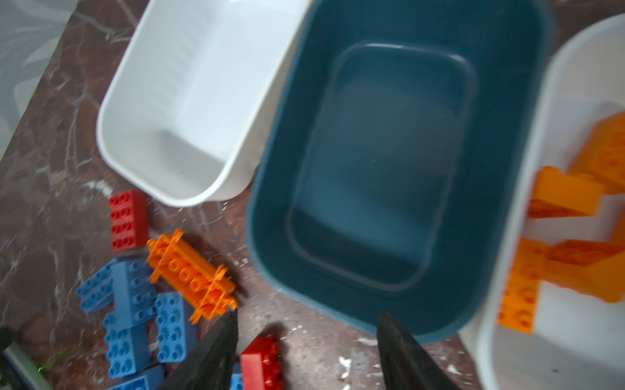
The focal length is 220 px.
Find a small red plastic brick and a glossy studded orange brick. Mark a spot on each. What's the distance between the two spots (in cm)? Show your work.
Small red plastic brick: at (129, 212), depth ≈ 25.7 cm
Glossy studded orange brick: at (515, 314), depth ≈ 15.9 cm
Gap across the image ≈ 36.3 cm
Depth gap = 25.7 − 15.9 = 9.8 cm
Total distance = √(gap across the image² + depth gap²) = √(36.3² + 9.8²) = 37.6 cm
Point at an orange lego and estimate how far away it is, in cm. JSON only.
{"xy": [565, 195], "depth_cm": 13.8}
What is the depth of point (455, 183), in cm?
18.8
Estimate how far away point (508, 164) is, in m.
0.136
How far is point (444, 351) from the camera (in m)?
0.186
